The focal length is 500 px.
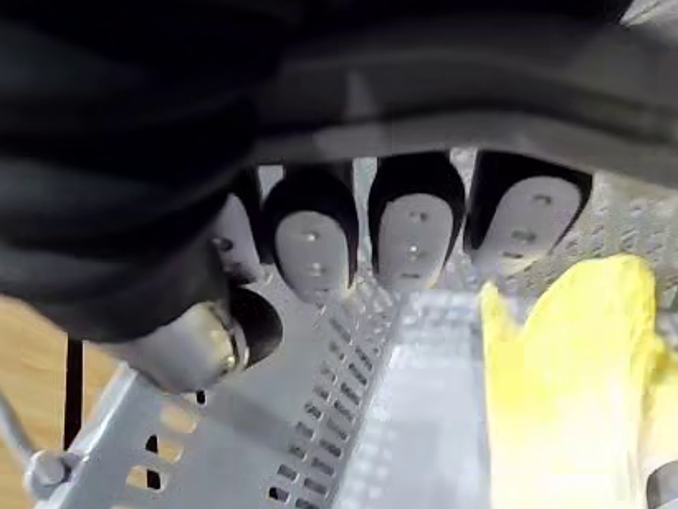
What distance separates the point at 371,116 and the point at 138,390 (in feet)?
0.375

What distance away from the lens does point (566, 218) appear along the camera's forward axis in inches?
3.44

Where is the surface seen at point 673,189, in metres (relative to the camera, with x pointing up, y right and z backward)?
(0.008, 0.044, -0.068)

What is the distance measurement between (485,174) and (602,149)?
21mm

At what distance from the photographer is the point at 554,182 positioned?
7.8cm

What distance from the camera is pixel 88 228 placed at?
0.057 m

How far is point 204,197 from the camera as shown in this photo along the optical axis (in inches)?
2.59

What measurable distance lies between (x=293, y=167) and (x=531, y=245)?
0.152 ft

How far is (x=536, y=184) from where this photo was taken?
78mm

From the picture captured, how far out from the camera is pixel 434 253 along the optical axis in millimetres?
95

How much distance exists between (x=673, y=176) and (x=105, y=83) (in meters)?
0.067

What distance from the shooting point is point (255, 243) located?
0.286 feet

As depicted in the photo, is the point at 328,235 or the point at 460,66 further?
the point at 328,235

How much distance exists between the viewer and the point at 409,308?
0.361m

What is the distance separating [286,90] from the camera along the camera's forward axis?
0.063 meters

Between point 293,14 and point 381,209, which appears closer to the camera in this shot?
point 293,14

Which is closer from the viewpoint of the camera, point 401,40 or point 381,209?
point 401,40

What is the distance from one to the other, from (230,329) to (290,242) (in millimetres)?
20

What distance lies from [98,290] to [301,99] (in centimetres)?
3.6

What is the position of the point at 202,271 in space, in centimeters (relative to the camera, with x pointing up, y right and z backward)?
(-0.3, -2.1, -7.6)

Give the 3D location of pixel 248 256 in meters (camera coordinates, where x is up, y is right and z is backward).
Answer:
(0.000, -0.016, -0.087)
